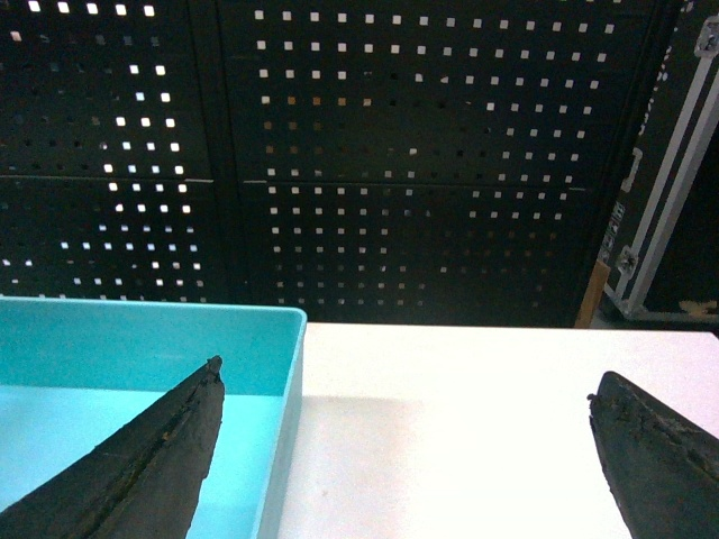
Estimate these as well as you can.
What's nearer the camera in this picture, pixel <265, 133> or pixel <180, 412>?
[A] pixel <265, 133>
[B] pixel <180, 412>
B
Judging from the image, how far is pixel <180, 412> from pixel <382, 241>?
[A] 2589 millimetres
[B] 377 millimetres
[C] 717 millimetres
[D] 1362 millimetres
C
dist pixel <165, 82> to pixel <529, 135>?
[A] 305 millimetres
[B] 169 millimetres
[C] 551 millimetres
[D] 996 millimetres
C
Give me the depth of pixel <572, 17>.
[A] 364 millimetres
[B] 620 millimetres
[C] 1055 millimetres
[D] 1795 millimetres
B
1800 millimetres — is pixel <382, 241> closer than that to the camera?
[A] Yes
[B] No
A
